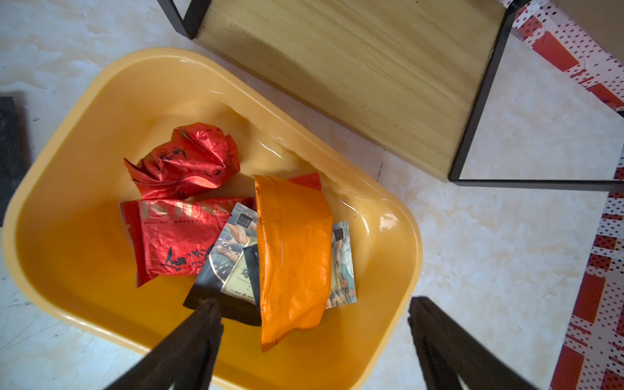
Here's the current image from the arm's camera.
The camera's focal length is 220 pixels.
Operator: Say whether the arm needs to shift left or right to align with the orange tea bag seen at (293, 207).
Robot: Left.
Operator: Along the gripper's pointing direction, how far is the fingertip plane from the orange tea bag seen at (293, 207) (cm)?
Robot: 7.9 cm.
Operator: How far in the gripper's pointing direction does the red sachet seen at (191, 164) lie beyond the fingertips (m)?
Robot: 0.081 m.
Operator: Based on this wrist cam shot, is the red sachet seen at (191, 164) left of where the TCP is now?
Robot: Yes.
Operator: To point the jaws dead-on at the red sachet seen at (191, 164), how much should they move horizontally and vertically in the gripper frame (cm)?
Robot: 8.6 cm to the left, 3.6 cm up.
